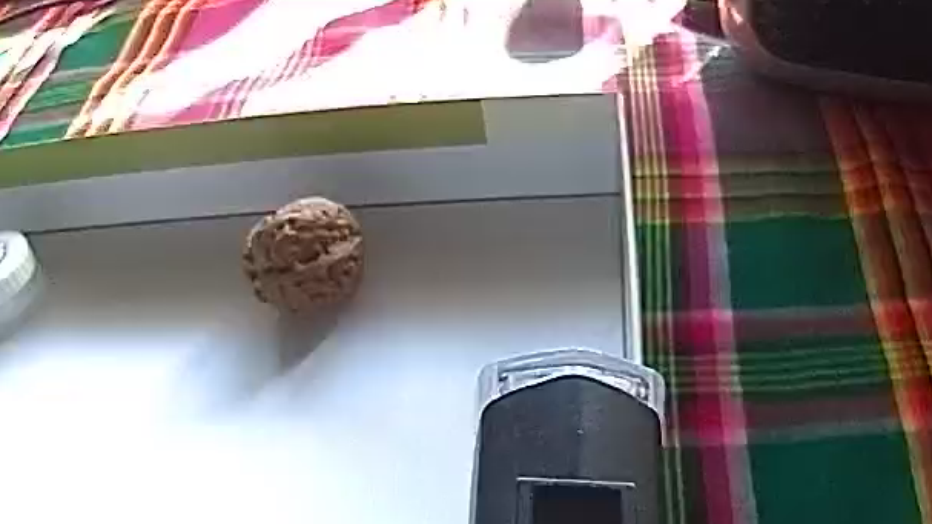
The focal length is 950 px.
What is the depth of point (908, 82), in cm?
27.4
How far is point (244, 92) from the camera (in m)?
0.325
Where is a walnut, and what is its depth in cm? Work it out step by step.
Pixel: (307, 248)
Endpoints: (246, 275), (361, 236)
Size in the image = √((361 - 246)² + (275 - 236)²) = 121 px
True size ≈ 3.1 cm
Distance from the camera = focal length · true size / size in the image = 950 · 3.1 / 121 = 24.3 cm
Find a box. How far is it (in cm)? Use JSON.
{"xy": [171, 463], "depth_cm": 21.6}
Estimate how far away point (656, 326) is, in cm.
23.6
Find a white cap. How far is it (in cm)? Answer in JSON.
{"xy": [0, 269], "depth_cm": 24.3}
